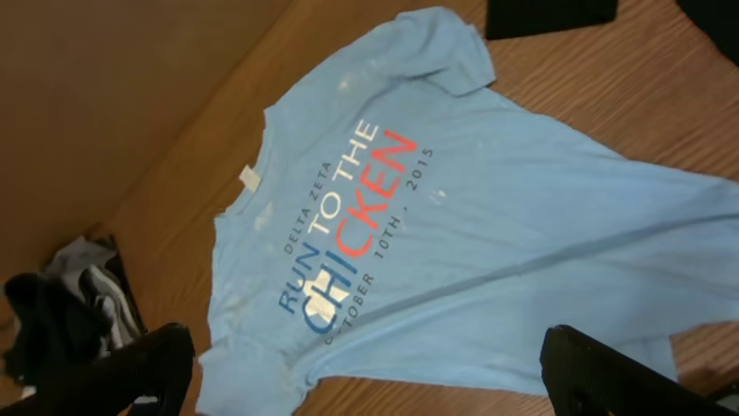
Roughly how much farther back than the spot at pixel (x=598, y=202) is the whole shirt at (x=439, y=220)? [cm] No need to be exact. About 7 centimeters.
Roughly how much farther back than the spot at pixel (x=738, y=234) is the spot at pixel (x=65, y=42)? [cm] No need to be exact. About 13 centimeters.
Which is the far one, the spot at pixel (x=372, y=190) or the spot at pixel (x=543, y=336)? The spot at pixel (x=372, y=190).
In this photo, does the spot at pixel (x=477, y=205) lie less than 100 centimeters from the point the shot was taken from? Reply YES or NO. YES.
